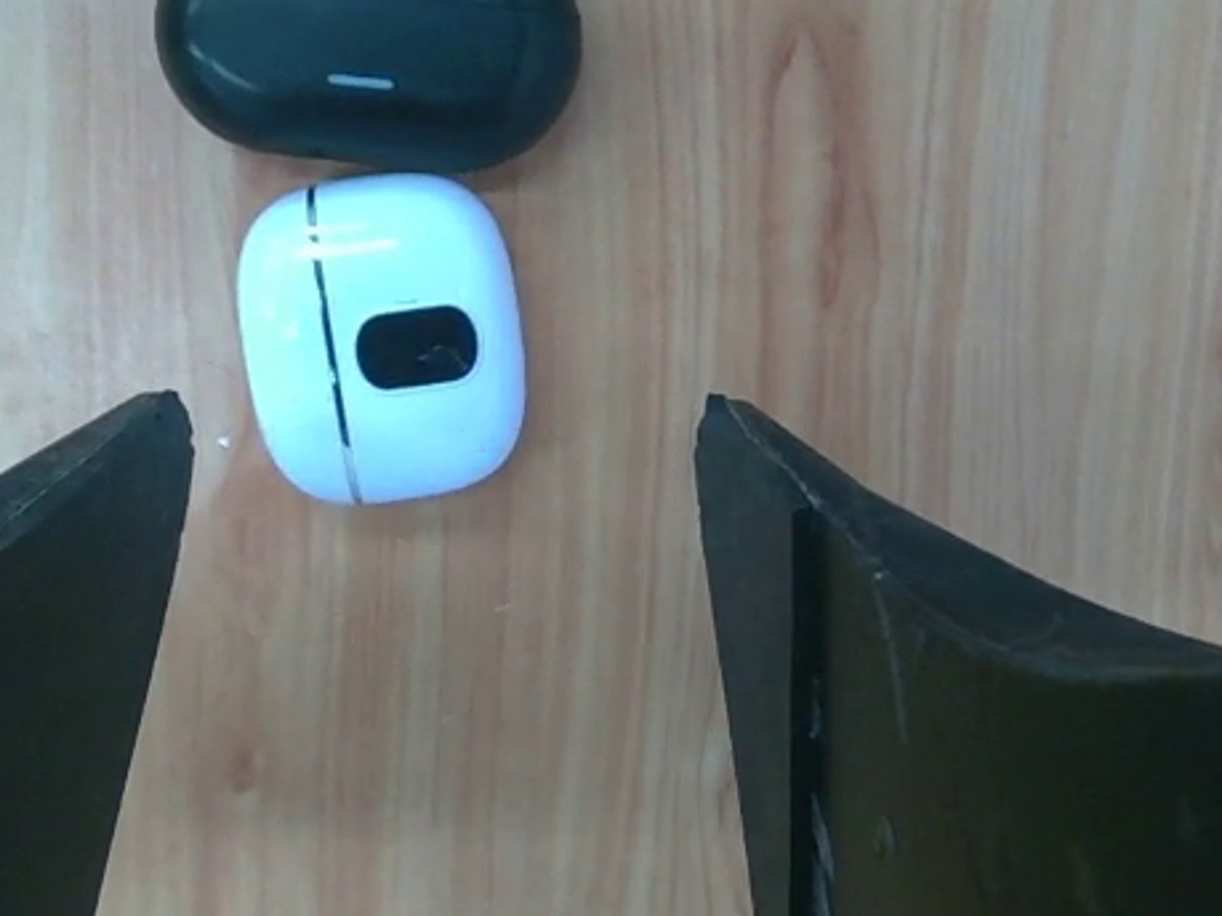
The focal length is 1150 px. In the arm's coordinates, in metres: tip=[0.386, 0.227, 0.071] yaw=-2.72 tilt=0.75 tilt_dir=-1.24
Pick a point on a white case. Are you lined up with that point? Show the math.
White case: at (382, 339)
Spot straight below the gripper: (421, 385)
Gap right in the picture ~ -0.006 m
Gap up in the picture ~ 0.007 m
Picture right, in the arm's axes = (cos(yaw), sin(yaw)) = (cos(-2.72), sin(-2.72)) = (-0.912, -0.409)
Picture up, in the arm's axes = (-sin(yaw), cos(yaw)) = (0.409, -0.912)
Move = gap right * picture right + gap up * picture up = -0.006 * (-0.912, -0.409) + 0.007 * (0.409, -0.912) = (0.008, -0.004) m
New position = tip + move = (0.386, 0.227) + (0.008, -0.004) = (0.394, 0.223) m
Length of the move = sqrt(0.008**2 + (-0.004)**2) = 0.009 m
Lined up (within 0.02 m)? 0.009 < 0.02, so yes
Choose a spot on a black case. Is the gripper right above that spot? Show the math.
Black case: at (368, 33)
Spot straight below the gripper: (421, 385)
Gap right in the picture ~ -0.006 m
Gap up in the picture ~ 0.054 m
Picture right, in the arm's axes = (cos(yaw), sin(yaw)) = (cos(-2.72), sin(-2.72)) = (-0.912, -0.409)
Picture up, in the arm's axes = (-sin(yaw), cos(yaw)) = (0.409, -0.912)
Move = gap right * picture right + gap up * picture up = -0.006 * (-0.912, -0.409) + 0.054 * (0.409, -0.912) = (0.028, -0.047) m
New position = tip + move = (0.386, 0.227) + (0.028, -0.047) = (0.414, 0.180) m
Length of the move = sqrt(0.028**2 + (-0.047)**2) = 0.055 m
Lined up (within 0.02 m)? 0.055 >= 0.02, so no
